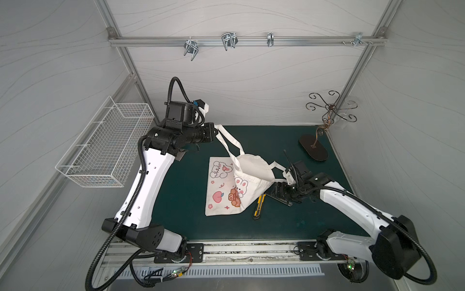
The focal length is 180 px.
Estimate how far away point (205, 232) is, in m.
0.847
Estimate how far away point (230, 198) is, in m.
0.898
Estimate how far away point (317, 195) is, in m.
0.582
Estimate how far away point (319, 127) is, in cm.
99.9
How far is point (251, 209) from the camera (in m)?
0.852
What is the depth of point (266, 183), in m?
0.850
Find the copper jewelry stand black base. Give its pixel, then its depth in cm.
(308, 142), 111.4 cm
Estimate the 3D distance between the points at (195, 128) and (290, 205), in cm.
61.6
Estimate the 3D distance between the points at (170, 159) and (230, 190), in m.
0.527
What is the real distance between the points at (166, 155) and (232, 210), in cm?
54.1
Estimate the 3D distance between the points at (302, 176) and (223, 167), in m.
0.496
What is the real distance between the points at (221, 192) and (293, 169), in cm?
41.9
